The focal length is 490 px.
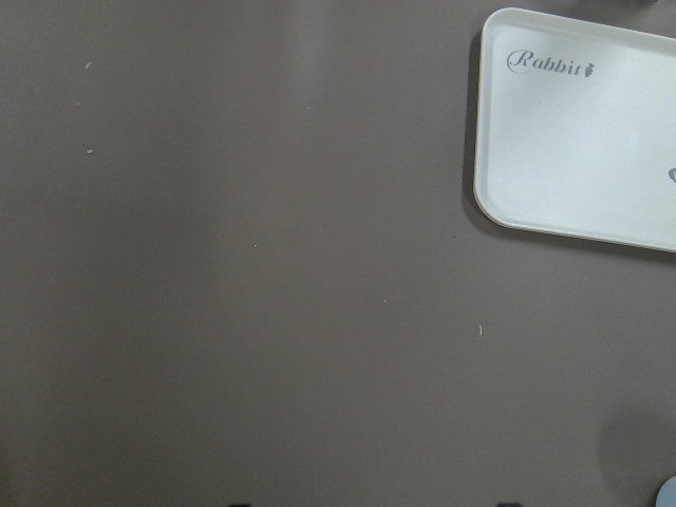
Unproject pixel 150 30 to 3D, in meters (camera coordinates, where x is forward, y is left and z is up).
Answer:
(0.430, 0.165, 0.199)

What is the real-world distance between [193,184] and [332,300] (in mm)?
147

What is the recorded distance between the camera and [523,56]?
467 millimetres

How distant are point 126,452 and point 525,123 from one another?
1.394ft

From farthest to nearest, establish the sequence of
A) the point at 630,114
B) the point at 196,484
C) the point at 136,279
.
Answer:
the point at 630,114
the point at 136,279
the point at 196,484

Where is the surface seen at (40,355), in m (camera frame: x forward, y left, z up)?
(0.354, 0.215, -0.072)

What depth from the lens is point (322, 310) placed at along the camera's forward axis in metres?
0.39

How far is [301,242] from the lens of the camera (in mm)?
397

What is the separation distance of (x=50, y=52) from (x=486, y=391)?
0.46 meters

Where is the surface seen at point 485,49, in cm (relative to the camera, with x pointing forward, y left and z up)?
(46.2, -13.8, 19.5)

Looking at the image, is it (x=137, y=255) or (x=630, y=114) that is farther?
(x=630, y=114)

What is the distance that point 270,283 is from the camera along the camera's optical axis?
1.266 ft

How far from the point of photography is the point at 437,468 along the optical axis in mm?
365

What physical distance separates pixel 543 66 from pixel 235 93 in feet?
0.95

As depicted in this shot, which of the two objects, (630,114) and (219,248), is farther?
(630,114)

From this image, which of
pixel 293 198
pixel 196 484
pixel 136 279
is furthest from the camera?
pixel 293 198

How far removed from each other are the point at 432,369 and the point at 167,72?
332 mm

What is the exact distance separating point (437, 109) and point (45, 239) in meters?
0.34

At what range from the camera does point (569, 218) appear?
0.43m

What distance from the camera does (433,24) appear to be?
465 millimetres

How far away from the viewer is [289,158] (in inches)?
16.31

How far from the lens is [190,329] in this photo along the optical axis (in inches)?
14.59

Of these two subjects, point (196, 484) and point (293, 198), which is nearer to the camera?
point (196, 484)
